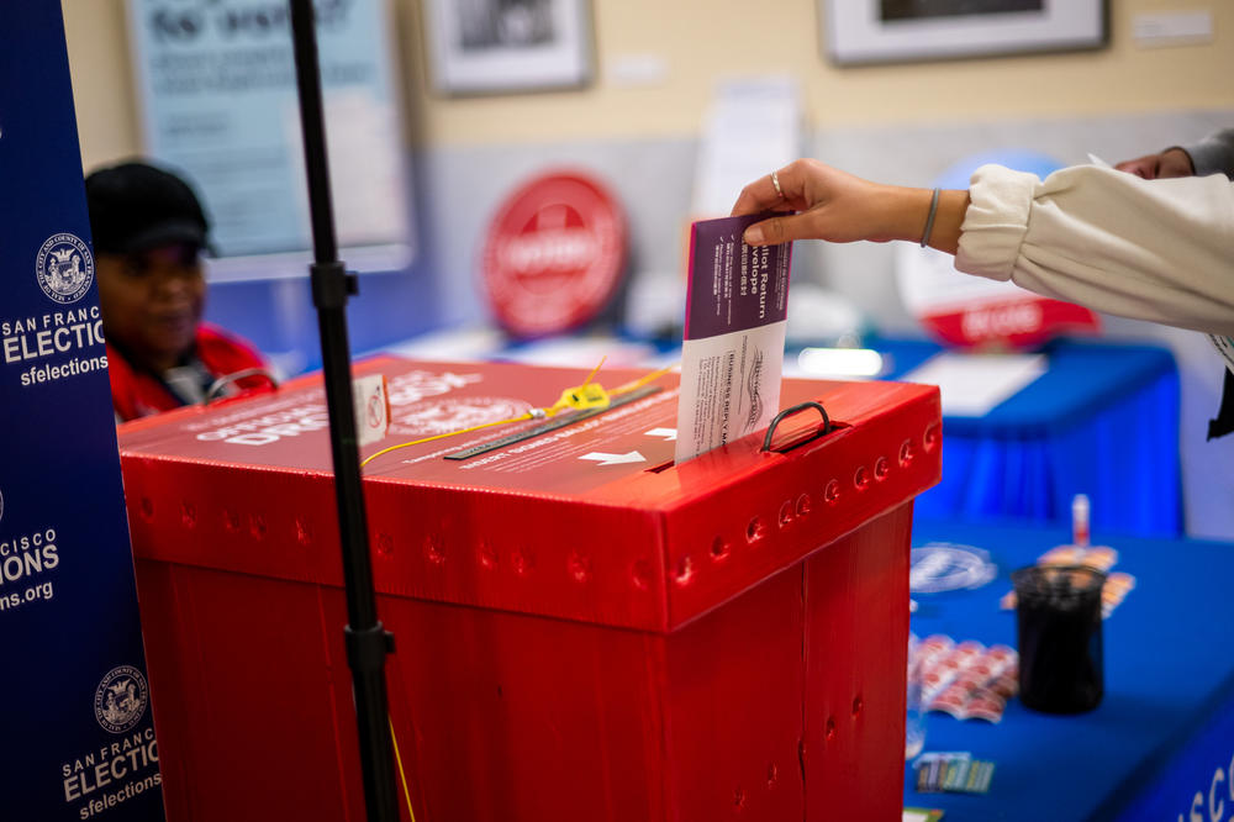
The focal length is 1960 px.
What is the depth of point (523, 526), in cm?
201.4
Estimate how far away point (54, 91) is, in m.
2.121
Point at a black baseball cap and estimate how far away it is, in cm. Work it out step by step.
Position in the image: (142, 210)
Edge pixels: (85, 198), (209, 224)
Apparent size = √((209 - 85)² + (224 - 198)²) = 127 px
Actual size ≈ 22.0 cm
Distance from the camera = focal length · actual size / apparent size = 1960 · 22.0 / 127 = 339.5 cm
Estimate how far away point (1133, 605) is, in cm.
289.4
